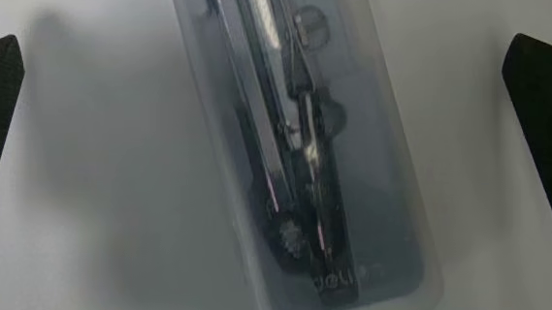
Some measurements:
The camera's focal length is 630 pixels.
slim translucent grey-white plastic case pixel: (275,48)
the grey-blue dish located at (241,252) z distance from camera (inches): Not found
